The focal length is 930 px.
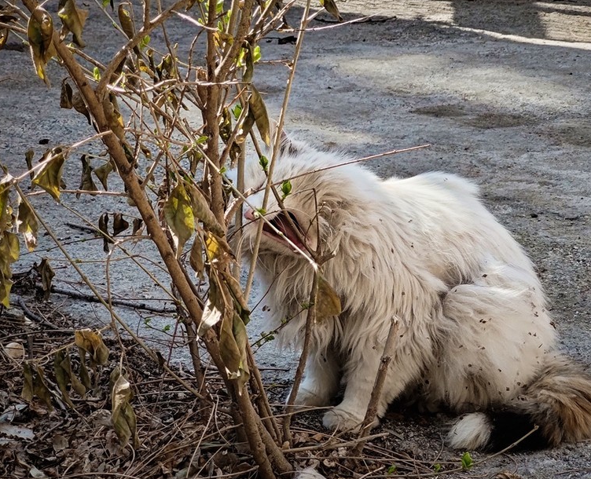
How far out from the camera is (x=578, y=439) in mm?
2971

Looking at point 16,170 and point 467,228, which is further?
point 16,170

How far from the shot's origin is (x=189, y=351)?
142 inches

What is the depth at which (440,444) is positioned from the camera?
3059mm

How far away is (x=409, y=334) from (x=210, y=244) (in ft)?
4.62

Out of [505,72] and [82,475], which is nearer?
[82,475]

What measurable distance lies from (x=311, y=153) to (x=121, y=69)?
1.21 metres

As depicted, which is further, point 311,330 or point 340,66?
point 340,66

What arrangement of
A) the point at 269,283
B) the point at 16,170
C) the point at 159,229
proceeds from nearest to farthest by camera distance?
the point at 159,229 < the point at 269,283 < the point at 16,170

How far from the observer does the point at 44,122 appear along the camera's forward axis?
6.19m

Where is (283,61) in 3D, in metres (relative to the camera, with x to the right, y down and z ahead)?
(-0.03, -0.42, 2.19)

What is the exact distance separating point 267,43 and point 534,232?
416cm

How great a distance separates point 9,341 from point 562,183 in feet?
10.3

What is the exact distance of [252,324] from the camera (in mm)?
3800

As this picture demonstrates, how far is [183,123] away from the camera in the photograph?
7.54ft

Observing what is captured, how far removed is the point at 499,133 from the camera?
6.00m

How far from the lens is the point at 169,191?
2130 mm

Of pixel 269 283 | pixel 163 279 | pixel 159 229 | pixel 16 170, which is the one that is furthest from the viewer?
pixel 16 170

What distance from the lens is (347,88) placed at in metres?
7.03

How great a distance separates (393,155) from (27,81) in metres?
3.08

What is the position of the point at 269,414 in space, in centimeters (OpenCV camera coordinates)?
(-8, 50, 266)

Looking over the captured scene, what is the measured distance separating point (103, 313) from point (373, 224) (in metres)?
1.32

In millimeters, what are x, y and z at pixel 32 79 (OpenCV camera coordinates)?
(-1986, -1210, 7140)
